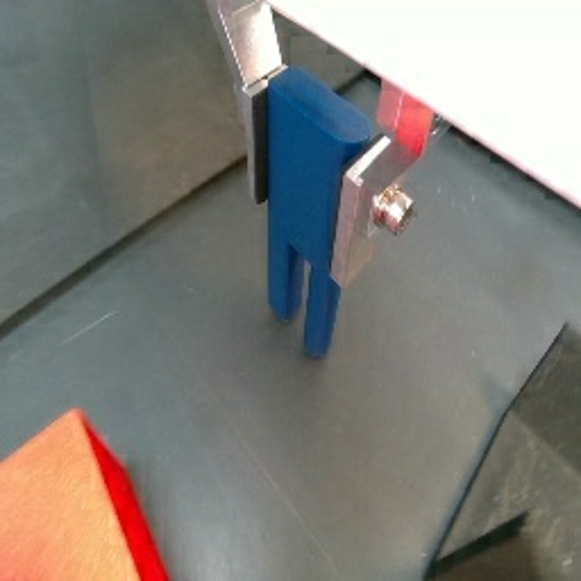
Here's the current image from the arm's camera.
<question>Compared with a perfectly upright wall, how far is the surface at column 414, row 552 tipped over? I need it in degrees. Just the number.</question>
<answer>90</answer>
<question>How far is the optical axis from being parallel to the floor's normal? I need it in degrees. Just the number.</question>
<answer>38</answer>
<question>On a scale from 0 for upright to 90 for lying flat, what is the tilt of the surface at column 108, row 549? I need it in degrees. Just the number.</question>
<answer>88</answer>
